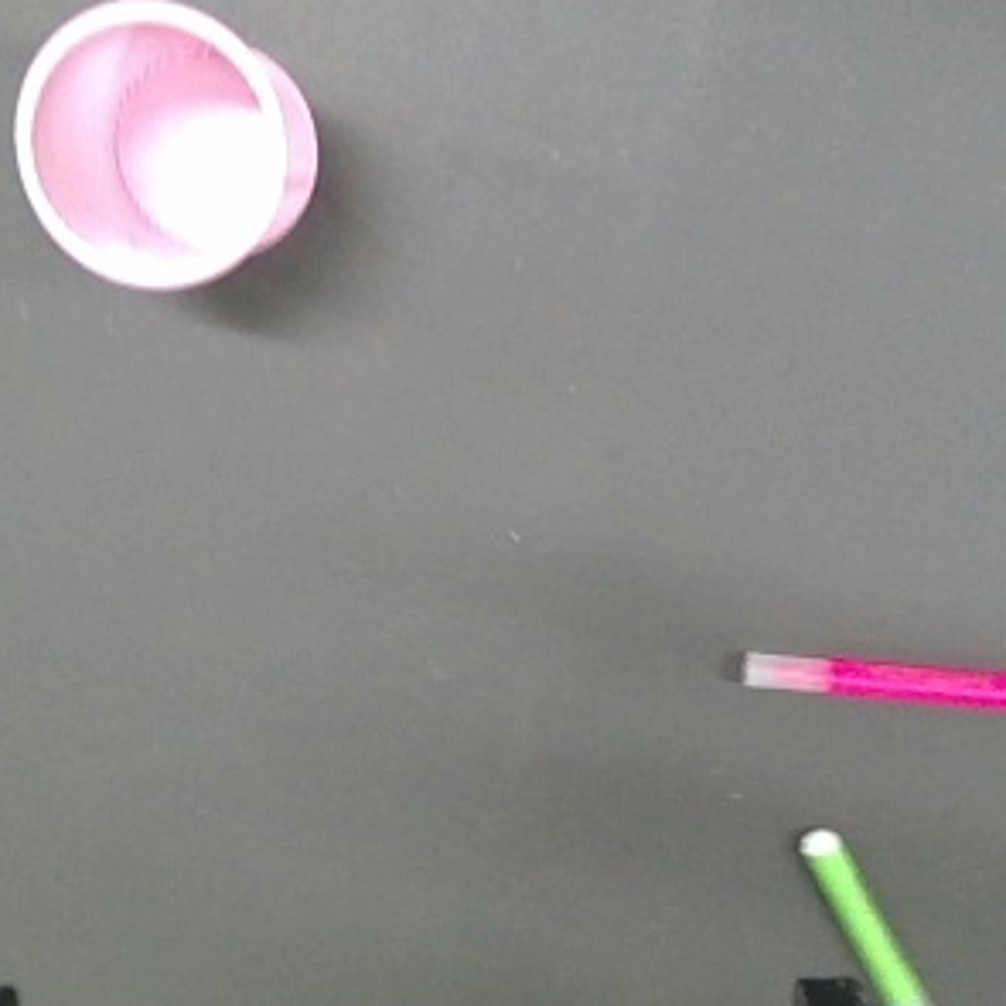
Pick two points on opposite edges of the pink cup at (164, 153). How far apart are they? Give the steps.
True span ≈ 9.6 cm
Endpoints: (35, 56), (278, 238)
Span in the image = √((278 − 35)² + (238 − 56)²) = 304 px
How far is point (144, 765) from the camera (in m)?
0.61
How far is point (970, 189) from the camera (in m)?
0.53
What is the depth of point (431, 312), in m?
0.55
